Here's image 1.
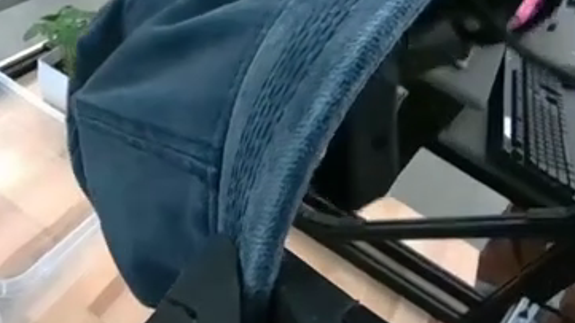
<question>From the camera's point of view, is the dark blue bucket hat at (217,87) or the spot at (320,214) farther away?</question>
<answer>spot at (320,214)</answer>
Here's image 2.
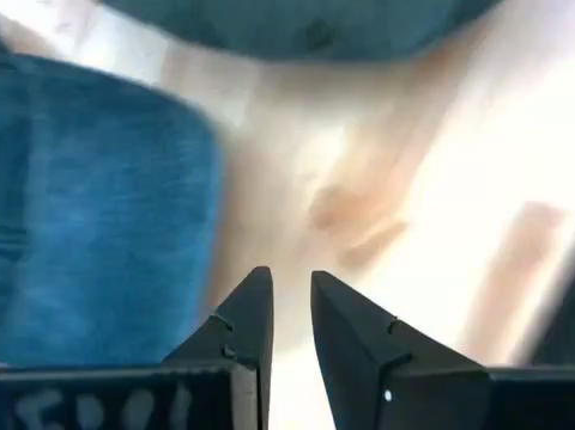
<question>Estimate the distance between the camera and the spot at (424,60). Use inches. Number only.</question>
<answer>6.1</answer>
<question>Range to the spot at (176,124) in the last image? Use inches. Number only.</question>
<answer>6.3</answer>
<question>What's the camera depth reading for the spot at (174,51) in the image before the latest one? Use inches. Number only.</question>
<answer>5.1</answer>
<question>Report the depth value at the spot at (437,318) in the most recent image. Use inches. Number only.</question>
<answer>6.4</answer>
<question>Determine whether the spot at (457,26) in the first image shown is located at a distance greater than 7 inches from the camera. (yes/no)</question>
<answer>yes</answer>
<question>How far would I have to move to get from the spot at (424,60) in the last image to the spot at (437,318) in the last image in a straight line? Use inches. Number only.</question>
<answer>4.1</answer>
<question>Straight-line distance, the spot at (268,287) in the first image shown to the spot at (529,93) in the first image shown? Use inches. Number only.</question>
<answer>46.3</answer>
